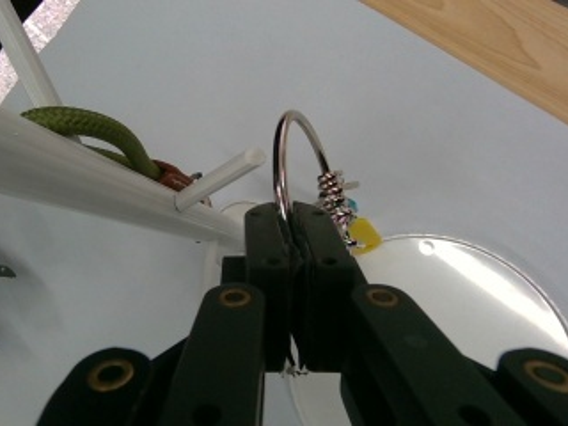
Of the two, point 244,325 and the white peg at 220,178, the one nearest the camera is point 244,325.
Seen from the camera, point 560,78 lies at a depth of 11.6 inches.
Point 165,247 has a depth from the camera of 12.1 inches.
Point 135,164 lies at roughly 5.5 inches from the camera.
